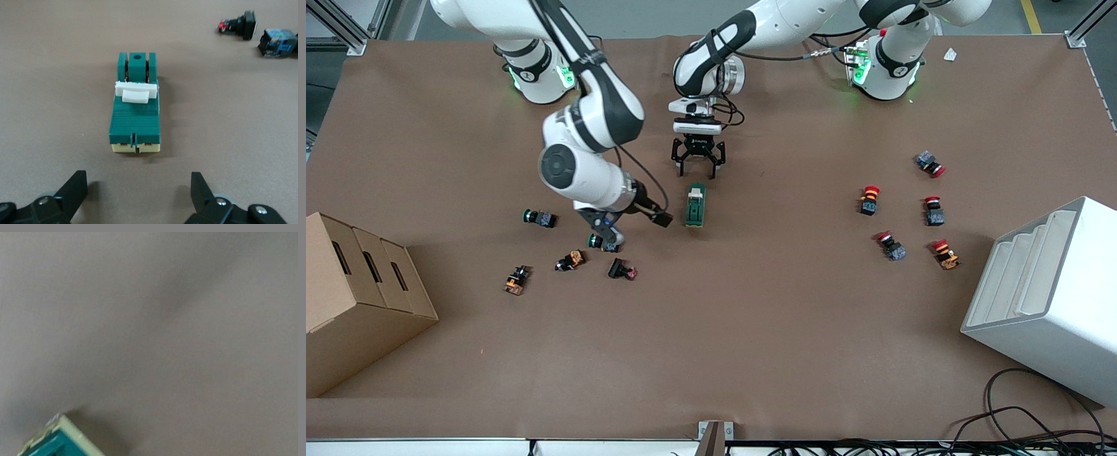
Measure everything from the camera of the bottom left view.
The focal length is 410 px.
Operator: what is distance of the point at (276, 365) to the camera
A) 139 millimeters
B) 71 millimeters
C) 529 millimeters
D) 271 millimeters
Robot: D)
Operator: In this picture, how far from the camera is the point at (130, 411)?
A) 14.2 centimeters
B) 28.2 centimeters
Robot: B)
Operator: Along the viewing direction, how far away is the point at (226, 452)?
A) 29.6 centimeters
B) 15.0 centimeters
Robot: A)
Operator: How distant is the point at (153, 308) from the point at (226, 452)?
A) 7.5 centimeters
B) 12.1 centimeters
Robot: B)
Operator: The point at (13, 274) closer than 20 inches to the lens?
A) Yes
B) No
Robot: A)
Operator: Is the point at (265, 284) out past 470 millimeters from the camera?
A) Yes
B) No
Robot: B)
